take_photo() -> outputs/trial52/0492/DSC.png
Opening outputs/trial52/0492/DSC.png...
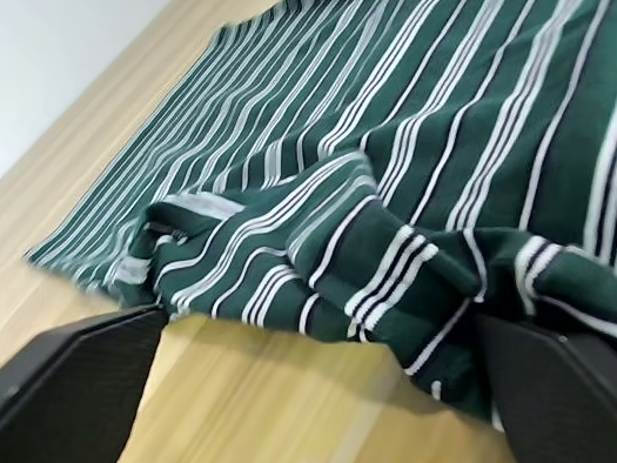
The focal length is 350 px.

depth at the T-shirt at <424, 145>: 137 millimetres
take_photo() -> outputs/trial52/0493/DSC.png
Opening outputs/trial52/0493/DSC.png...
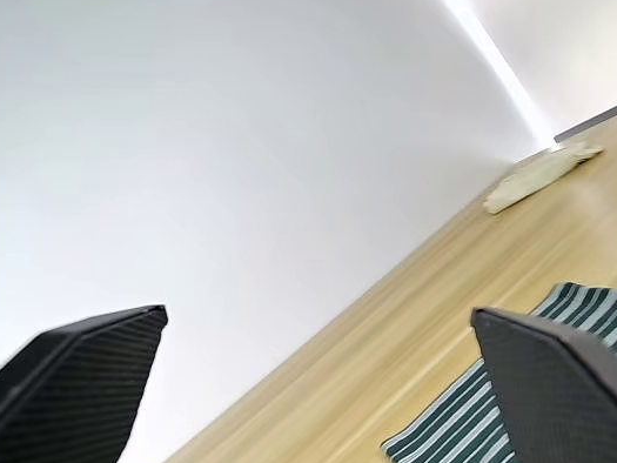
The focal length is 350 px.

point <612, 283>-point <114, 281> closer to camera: point <612, 283>
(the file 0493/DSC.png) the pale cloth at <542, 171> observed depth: 756 millimetres
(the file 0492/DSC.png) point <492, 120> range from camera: 126 millimetres
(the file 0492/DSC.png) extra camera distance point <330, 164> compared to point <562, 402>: 100 millimetres
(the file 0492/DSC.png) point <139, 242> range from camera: 177 millimetres
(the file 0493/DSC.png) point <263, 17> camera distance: 834 millimetres
